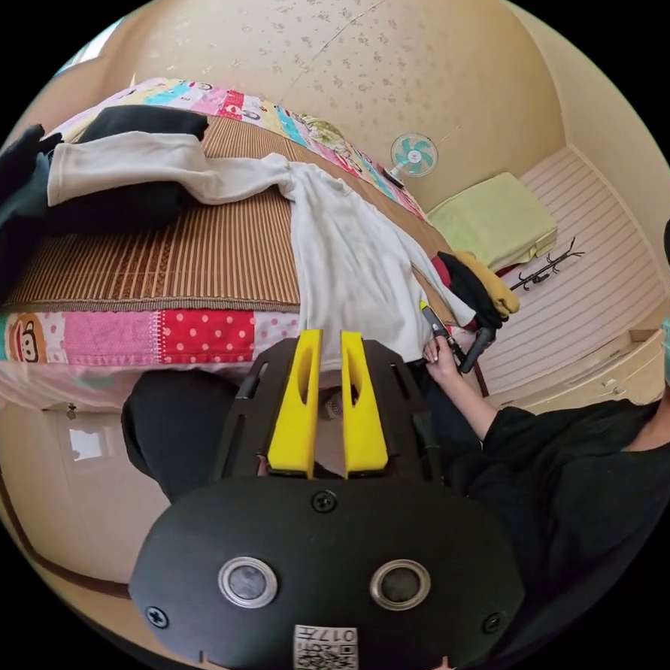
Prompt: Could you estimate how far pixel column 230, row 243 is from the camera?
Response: About 33.5 cm

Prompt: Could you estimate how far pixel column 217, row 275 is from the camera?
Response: About 29.4 cm

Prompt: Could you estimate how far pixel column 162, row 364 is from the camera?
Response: About 23.5 cm

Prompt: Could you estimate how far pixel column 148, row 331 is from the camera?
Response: About 21.3 cm

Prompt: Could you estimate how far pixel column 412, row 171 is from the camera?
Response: About 164.4 cm

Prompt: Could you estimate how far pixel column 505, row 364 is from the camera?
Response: About 253.8 cm

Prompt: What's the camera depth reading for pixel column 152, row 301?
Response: About 22.0 cm

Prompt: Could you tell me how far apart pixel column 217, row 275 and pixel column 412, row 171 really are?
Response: About 223.8 cm

